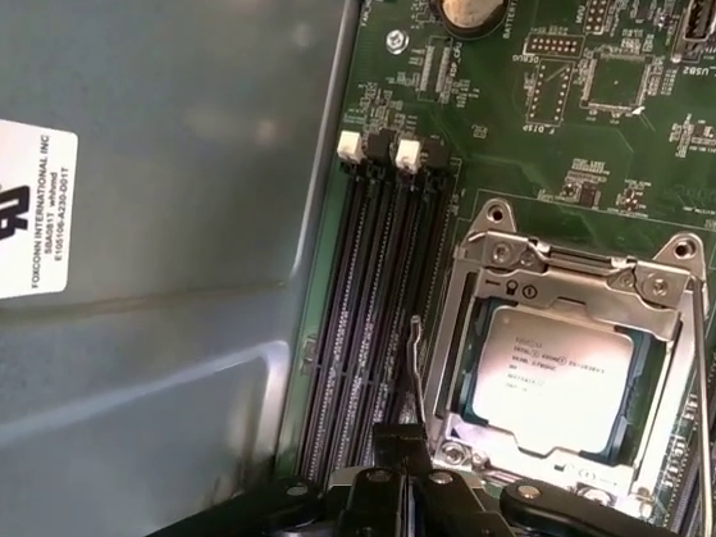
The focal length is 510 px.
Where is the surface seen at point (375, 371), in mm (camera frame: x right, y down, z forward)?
(6, 37, 182)

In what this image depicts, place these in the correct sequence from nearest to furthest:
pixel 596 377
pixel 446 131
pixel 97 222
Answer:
1. pixel 97 222
2. pixel 596 377
3. pixel 446 131

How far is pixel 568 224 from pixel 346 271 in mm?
76

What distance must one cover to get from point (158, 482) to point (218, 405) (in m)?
0.029

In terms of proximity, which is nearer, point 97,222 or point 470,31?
point 97,222

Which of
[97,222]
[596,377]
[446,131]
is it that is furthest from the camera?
[446,131]

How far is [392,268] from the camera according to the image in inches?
6.96

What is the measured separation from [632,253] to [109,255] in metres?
0.144

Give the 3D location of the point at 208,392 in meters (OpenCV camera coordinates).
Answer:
(-0.047, 0.039, 0.156)

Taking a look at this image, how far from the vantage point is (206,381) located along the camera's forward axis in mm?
154

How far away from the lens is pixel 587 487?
0.503 feet

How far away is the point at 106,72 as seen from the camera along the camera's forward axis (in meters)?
0.097

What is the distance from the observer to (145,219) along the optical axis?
114 millimetres

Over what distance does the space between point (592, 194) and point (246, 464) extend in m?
0.155

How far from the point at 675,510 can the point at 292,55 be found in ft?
0.592

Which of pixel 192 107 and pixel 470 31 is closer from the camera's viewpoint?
pixel 192 107

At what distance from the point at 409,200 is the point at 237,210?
0.058 meters

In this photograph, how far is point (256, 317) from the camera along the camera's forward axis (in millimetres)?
169

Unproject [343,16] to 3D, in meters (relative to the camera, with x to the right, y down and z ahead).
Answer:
(-0.005, -0.088, 0.178)

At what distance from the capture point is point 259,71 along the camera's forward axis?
0.464 ft

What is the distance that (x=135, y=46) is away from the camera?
101 millimetres

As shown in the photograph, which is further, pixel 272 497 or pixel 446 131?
pixel 446 131

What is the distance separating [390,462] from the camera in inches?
5.03
